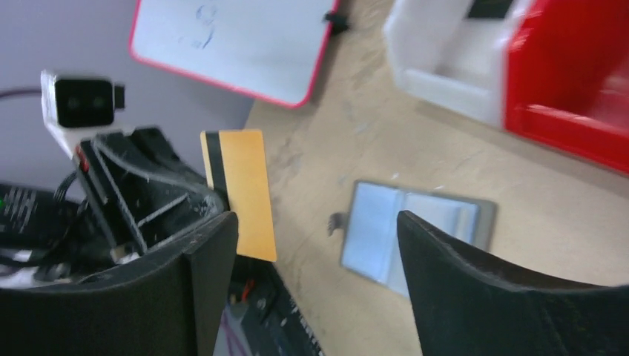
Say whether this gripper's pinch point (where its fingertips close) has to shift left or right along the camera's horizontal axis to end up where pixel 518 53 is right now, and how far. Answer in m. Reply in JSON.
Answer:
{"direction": "right", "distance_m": 0.121}

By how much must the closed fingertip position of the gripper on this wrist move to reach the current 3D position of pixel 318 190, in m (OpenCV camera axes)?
(-0.001, -0.005, 0.294)

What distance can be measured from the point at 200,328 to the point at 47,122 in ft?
0.834

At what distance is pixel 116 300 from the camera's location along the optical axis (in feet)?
0.197

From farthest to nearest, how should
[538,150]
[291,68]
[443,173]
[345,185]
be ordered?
[291,68], [345,185], [443,173], [538,150]

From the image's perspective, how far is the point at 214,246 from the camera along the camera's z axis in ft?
0.376

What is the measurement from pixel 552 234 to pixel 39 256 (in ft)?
1.398

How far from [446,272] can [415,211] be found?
0.745 feet

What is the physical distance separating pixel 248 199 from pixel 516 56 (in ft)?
0.614

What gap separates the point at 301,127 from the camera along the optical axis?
0.504 meters

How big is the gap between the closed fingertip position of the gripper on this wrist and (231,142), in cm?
8.3

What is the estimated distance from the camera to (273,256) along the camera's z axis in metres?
0.207

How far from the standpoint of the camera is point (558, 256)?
8.75 inches

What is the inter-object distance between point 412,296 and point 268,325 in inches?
15.75

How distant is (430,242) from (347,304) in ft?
0.948

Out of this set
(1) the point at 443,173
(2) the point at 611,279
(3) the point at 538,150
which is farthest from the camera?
(1) the point at 443,173

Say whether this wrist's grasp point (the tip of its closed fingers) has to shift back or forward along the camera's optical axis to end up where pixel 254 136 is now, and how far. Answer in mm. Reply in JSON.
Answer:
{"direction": "forward", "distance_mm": 41}

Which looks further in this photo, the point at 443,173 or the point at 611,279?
the point at 443,173

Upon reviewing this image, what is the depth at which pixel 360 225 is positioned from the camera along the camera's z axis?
358 millimetres

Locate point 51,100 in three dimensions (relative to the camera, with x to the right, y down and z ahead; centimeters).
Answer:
(-20.4, -6.3, 24.1)

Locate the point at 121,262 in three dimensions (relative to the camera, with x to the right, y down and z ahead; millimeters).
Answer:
(-146, 58, 234)

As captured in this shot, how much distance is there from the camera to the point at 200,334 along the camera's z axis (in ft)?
0.334

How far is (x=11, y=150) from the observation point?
0.542 metres

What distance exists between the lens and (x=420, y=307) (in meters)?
0.114

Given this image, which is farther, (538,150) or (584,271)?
(538,150)

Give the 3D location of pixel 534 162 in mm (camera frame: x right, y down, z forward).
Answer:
(164, -16, 245)

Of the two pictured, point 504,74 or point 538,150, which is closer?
point 504,74
